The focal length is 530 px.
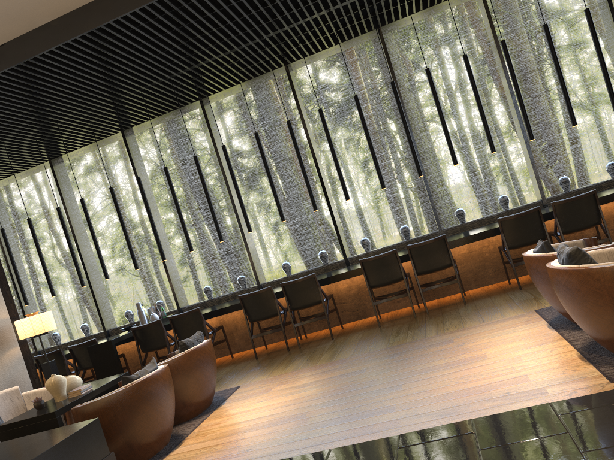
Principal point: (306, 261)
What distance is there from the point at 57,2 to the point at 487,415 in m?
5.37

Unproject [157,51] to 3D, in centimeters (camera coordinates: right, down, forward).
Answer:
(-185, -261, 660)

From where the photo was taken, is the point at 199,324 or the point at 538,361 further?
the point at 199,324

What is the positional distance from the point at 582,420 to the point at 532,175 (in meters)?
5.90

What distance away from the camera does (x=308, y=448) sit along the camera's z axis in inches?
125

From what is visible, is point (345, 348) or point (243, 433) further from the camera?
point (345, 348)

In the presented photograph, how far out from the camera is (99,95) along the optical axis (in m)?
7.17

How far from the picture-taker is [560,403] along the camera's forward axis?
270 cm

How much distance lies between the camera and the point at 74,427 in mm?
3249

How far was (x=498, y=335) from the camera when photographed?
14.2ft

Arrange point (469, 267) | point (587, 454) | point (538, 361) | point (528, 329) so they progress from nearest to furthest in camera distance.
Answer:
1. point (587, 454)
2. point (538, 361)
3. point (528, 329)
4. point (469, 267)

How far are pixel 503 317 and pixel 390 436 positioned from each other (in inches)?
93.9

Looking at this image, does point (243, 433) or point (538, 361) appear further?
point (243, 433)

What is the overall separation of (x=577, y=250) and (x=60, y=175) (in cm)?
882

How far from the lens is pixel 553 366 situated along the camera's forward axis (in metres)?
3.25

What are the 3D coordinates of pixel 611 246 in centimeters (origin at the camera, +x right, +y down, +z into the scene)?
(207, -10, 361)

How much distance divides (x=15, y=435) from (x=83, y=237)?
573 centimetres

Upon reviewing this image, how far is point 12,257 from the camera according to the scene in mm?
8282

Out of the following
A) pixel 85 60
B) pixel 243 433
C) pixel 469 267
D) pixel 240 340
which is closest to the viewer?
pixel 243 433

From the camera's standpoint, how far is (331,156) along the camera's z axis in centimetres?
827

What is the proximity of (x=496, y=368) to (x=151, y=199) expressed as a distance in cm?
709

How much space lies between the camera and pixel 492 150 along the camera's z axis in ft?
21.6

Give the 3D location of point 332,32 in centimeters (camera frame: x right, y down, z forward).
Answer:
(37, -330, 765)
